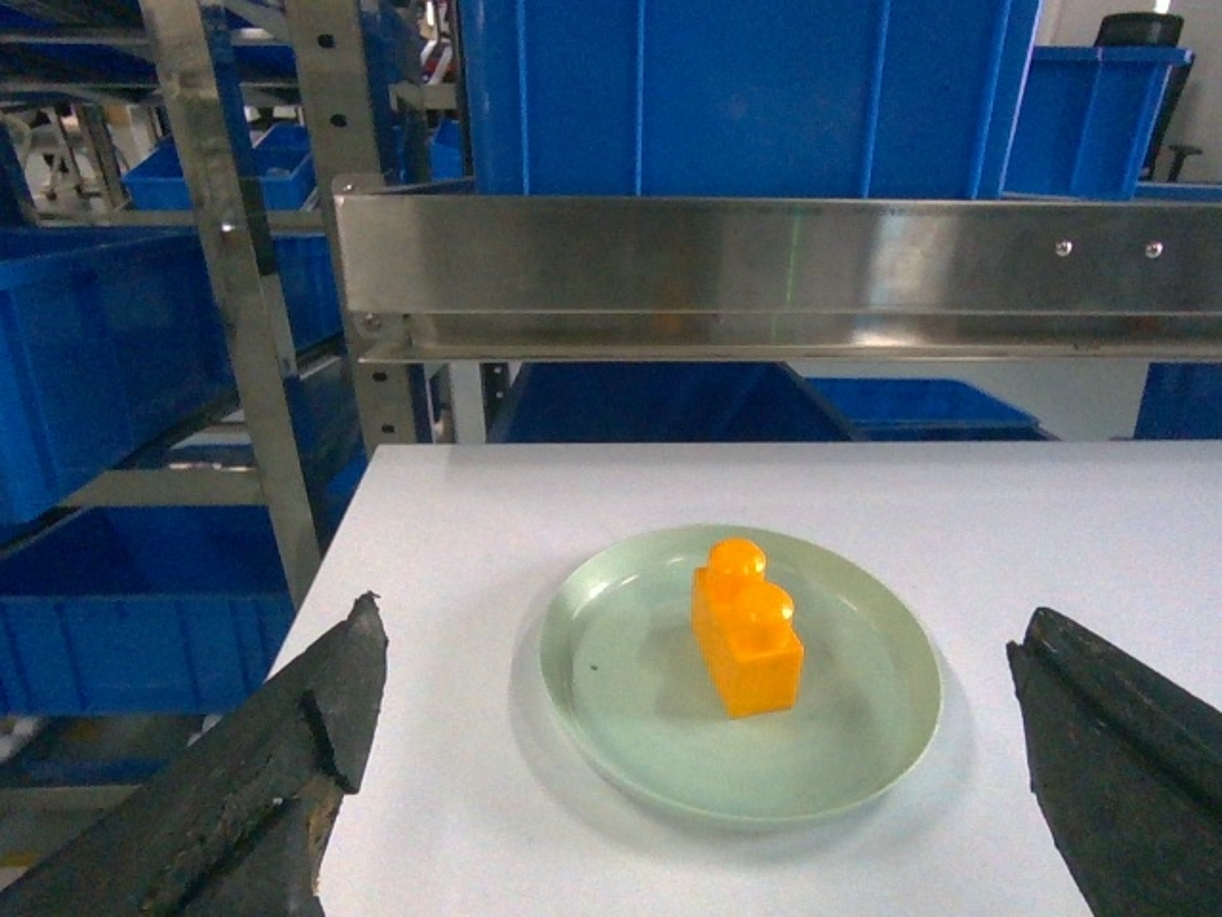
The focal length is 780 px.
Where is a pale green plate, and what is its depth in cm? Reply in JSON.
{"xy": [631, 726], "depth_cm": 33.8}
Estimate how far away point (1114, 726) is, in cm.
8.3
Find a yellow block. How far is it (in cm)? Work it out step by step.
Location: (745, 627)
Edge pixels: (727, 540), (763, 712)
Size in the image = √((763 - 727)² + (712 - 540)²) = 176 px
Physical size ≈ 7.7 cm
Distance from the camera = focal length × physical size / size in the image = 780 × 7.7 / 176 = 34.1 cm
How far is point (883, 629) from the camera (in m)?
0.383
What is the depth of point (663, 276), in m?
0.466
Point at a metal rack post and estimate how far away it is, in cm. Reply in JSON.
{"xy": [251, 308], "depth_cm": 58.3}
